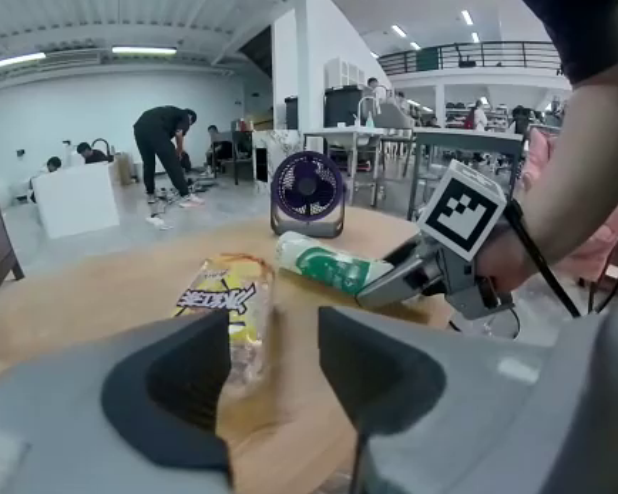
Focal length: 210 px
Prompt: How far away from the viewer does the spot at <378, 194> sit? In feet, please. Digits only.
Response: 7.3

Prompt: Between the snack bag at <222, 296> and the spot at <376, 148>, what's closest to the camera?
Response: snack bag at <222, 296>

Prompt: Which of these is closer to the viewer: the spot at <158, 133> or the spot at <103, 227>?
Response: spot at <103, 227>

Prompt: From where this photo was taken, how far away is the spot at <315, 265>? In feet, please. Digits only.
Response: 1.1

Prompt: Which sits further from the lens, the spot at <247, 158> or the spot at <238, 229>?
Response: spot at <247, 158>

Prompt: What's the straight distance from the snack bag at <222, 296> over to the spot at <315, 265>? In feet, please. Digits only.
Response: 0.5

